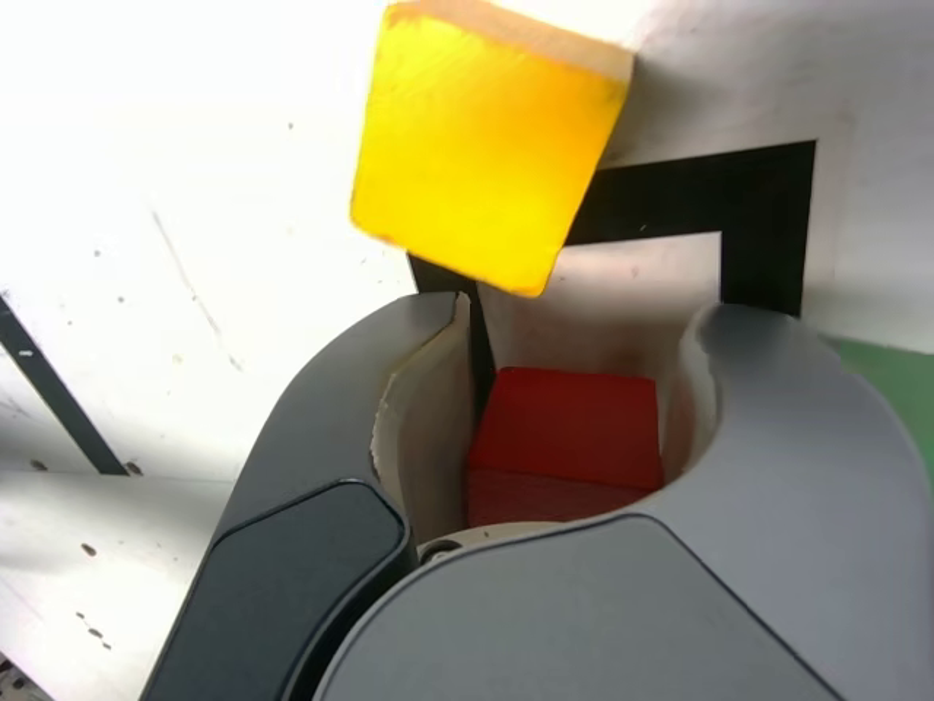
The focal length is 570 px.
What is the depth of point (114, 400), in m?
0.233
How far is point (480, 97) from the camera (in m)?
0.090
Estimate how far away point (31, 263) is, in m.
0.200
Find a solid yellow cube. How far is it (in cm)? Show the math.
Location: (482, 146)
Edges: (366, 103), (592, 177)
Size in the image = sqrt((592 - 366)^2 + (177 - 103)^2) = 238 px
Actual size ≈ 4.0 cm
Depth = focal length * actual size / size in the image = 570 * 4.0 / 238 = 9.6 cm
